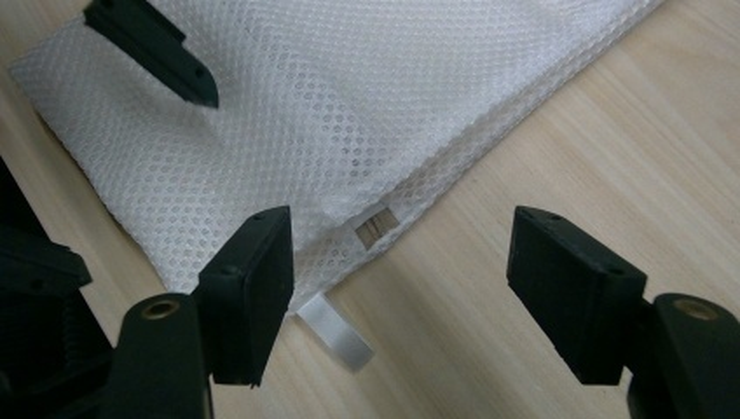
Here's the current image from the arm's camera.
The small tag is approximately 1 centimeter in width.
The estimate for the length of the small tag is 3 centimeters.
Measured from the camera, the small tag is 14 centimeters away.
